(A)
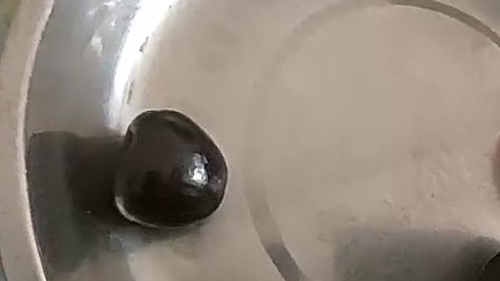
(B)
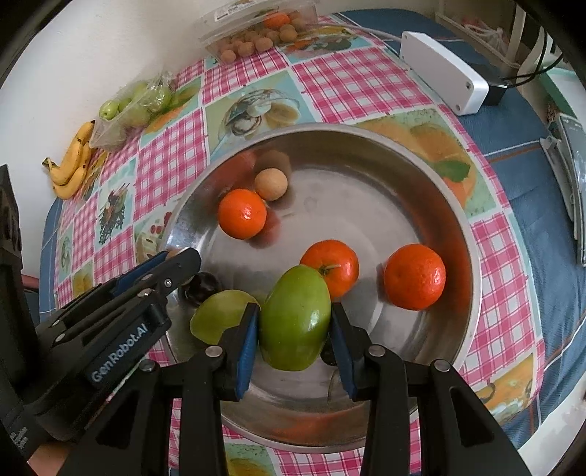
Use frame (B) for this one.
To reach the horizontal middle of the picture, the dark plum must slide right.
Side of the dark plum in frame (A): left.
